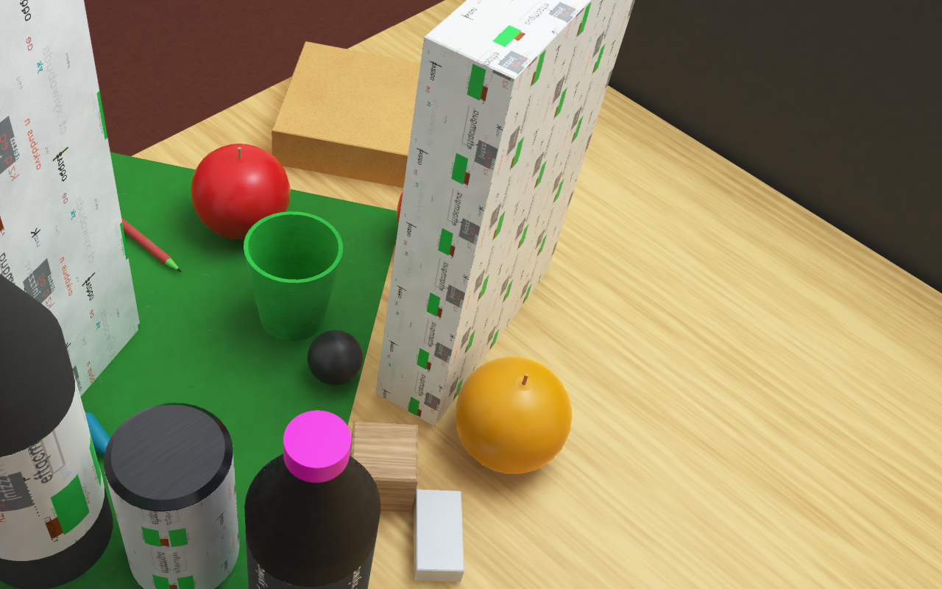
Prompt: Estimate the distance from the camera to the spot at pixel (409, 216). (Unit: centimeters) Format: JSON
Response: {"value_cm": 55.3}

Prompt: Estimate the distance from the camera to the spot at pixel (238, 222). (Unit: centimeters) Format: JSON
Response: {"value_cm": 72.9}

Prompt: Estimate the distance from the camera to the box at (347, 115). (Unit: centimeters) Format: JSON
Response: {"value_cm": 83.3}

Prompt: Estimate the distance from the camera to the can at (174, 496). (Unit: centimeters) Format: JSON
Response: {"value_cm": 48.7}

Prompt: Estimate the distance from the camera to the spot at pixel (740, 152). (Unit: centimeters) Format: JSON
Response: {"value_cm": 93.4}

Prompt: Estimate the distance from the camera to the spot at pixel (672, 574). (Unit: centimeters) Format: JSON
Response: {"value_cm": 63.7}

